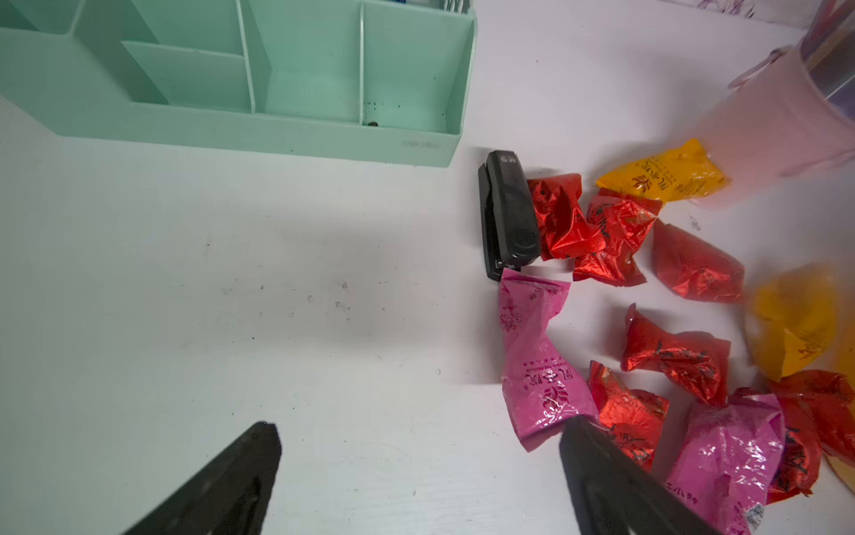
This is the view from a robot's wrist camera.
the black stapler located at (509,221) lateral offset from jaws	0.066 metres right
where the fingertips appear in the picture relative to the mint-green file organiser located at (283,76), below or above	below
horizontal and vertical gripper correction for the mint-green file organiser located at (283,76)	0.118 metres left; 0.106 metres up
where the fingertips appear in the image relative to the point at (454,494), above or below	above
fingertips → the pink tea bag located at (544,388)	0.118 metres
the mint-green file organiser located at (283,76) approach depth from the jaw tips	0.229 metres
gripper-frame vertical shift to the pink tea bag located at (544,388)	0.060 metres down
